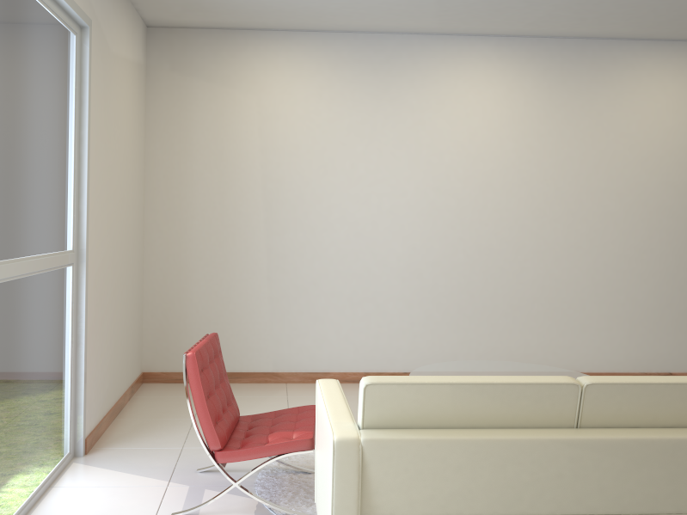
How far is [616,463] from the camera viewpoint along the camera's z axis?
2.74 m

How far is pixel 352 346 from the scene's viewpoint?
6969 mm

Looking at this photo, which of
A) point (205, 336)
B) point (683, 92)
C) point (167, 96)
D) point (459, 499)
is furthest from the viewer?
point (683, 92)

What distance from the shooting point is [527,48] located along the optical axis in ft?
22.9

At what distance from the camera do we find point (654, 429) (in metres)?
2.81

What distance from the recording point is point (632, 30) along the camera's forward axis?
22.2 ft

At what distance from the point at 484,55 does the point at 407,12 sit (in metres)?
1.09

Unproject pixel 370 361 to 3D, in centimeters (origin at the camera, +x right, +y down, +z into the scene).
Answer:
(24, 94, 699)

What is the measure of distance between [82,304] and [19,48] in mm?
1726

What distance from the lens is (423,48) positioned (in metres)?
6.89

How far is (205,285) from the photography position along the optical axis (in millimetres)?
6817

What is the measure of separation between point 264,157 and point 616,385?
4585 millimetres

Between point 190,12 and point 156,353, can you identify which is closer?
point 190,12

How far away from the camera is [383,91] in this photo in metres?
6.88

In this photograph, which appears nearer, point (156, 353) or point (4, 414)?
point (4, 414)

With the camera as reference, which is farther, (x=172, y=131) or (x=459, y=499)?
(x=172, y=131)

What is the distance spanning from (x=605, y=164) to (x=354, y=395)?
10.3 feet

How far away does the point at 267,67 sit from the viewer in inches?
266

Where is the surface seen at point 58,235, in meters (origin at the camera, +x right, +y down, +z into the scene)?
(-1.62, -0.13, 4.26)

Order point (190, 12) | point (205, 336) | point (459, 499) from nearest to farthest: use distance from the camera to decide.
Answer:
point (459, 499) < point (205, 336) < point (190, 12)

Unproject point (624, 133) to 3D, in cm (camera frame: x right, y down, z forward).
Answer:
(261, -115, 711)

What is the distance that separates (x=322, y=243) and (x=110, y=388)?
231 cm

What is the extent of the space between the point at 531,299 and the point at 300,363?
2200 millimetres
